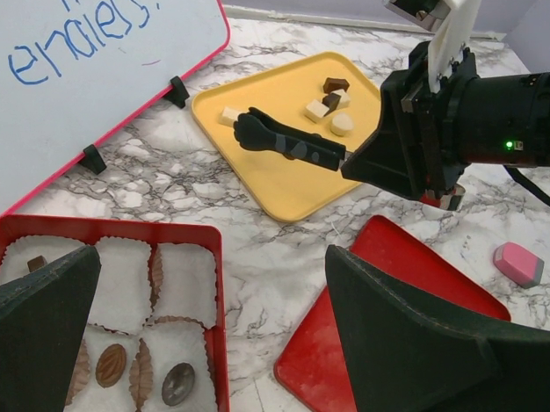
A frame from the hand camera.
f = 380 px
Operator: If this photo were printed as a transparency, would the red box located at (x=15, y=227) appear on the right or left when viewed face-up?
a: left
b: right
Robot: a
Operator: If this photo were printed across a two-page spread, which page would the red box located at (x=15, y=227) be on, right or left?
a: right
b: left
Robot: b
